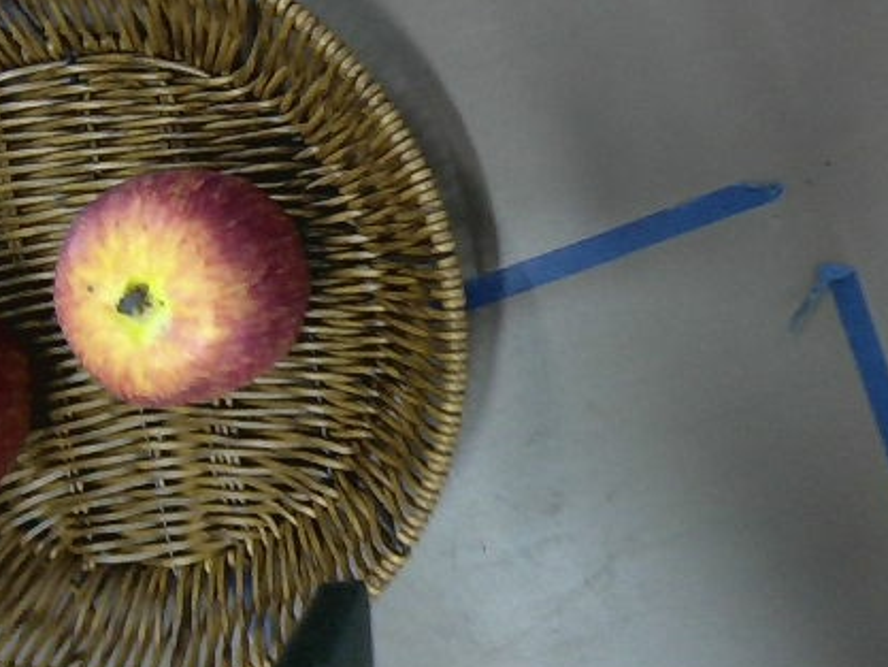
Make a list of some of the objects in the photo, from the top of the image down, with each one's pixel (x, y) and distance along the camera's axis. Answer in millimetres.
1. blue tape strip: [571, 261]; 334 mm
2. red apple: [188, 284]; 270 mm

